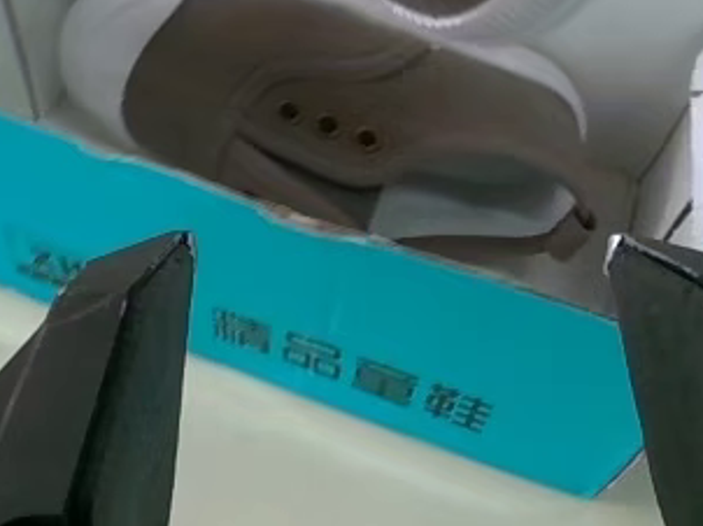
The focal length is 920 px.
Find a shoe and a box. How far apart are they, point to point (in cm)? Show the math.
Shoe: at (252, 73), depth ≈ 25.5 cm
Box: at (480, 364), depth ≈ 20.1 cm
Gap across the image ≈ 9.1 cm
Depth gap = 25.5 − 20.1 = 5.4 cm
Total distance = √(gap across the image² + depth gap²) = √(9.1² + 5.4²) = 10.6 cm
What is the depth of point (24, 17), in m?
0.261
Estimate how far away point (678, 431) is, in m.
0.085
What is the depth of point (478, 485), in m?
0.233
